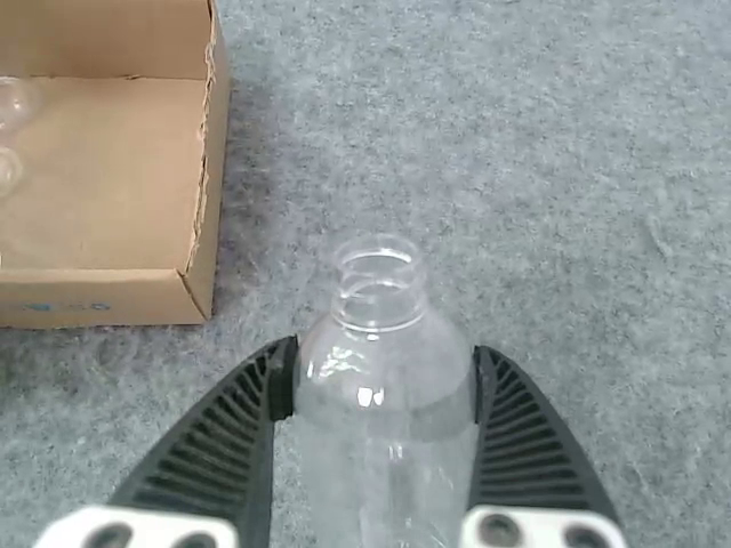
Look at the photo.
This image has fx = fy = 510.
Q1. Is the surface at (551,348) at a shallower depth than the surface at (61,490)?
[A] No
[B] Yes
A1. [A]

Q2. Tell me the distance from the viewpoint to the surface at (105,37).
[A] 288 millimetres
[B] 167 millimetres
A2. [A]

Q3. In terms of depth, which comes first from the camera: the surface at (305,501) or the surface at (125,516)?
[A] the surface at (305,501)
[B] the surface at (125,516)
A3. [B]

Q4. Can you tell how far the surface at (653,357) is from the camera?
[A] 603 millimetres
[B] 410 millimetres
[C] 279 millimetres
[D] 885 millimetres
A4. [C]

Q5. How far from the camera would you say the surface at (524,32) is?
[A] 666 millimetres
[B] 403 millimetres
[C] 1814 millimetres
[D] 1099 millimetres
A5. [B]

